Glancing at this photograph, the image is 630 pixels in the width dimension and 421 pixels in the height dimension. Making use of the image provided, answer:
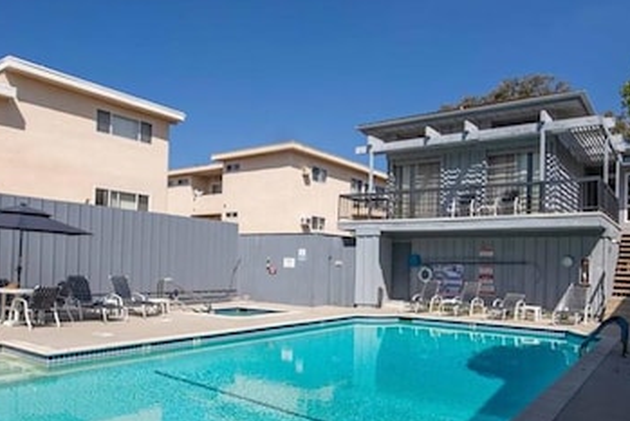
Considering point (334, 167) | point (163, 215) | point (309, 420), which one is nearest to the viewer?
point (309, 420)

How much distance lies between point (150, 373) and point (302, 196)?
16877 millimetres

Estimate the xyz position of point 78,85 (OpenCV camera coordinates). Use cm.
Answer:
(-784, -404, 1779)

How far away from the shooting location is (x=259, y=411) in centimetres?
632

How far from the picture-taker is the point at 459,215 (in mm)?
17502

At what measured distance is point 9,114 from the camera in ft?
54.3

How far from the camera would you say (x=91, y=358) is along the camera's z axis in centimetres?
847

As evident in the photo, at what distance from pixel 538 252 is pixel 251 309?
9274 millimetres

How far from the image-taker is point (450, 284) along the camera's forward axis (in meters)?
17.3

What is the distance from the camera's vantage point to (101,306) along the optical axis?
13029mm

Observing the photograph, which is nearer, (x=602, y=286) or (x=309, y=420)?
(x=309, y=420)

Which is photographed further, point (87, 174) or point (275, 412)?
point (87, 174)

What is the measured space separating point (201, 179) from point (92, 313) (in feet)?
54.6

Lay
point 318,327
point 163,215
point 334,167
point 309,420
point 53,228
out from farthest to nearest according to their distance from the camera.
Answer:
point 334,167 > point 163,215 > point 318,327 > point 53,228 > point 309,420

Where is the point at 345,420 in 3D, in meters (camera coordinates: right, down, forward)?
(0.37, 2.57, 6.08)

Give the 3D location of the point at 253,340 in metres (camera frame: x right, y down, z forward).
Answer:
(-1.39, 2.97, 11.47)

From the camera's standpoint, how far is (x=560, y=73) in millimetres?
29442

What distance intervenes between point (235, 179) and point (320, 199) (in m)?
4.35

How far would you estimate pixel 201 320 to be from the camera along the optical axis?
12.8m

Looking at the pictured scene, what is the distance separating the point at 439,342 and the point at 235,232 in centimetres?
940

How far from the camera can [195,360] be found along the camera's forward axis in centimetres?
917

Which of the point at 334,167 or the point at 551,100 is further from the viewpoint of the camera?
the point at 334,167

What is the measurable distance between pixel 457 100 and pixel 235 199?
1525 centimetres
